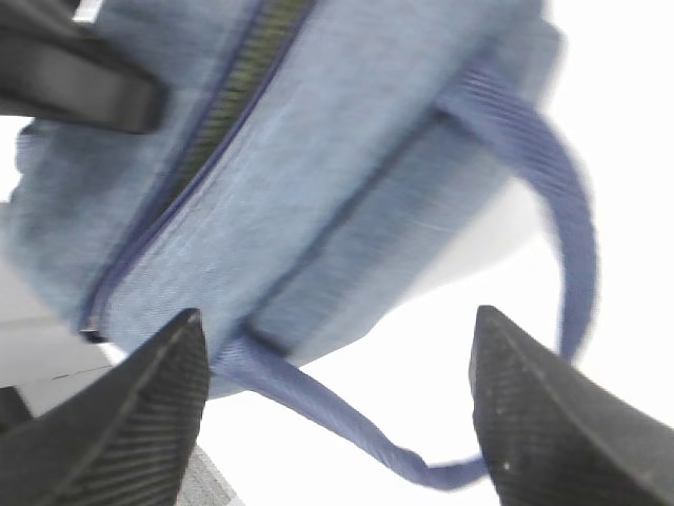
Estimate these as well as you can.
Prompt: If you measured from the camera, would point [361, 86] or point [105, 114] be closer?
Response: point [361, 86]

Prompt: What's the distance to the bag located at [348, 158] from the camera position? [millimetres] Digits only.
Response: 154

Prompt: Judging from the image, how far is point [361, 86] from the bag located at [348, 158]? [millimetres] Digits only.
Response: 21

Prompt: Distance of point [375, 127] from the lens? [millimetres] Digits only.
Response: 150

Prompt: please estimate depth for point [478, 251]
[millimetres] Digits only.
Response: 297

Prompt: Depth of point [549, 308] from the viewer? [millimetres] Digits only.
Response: 279

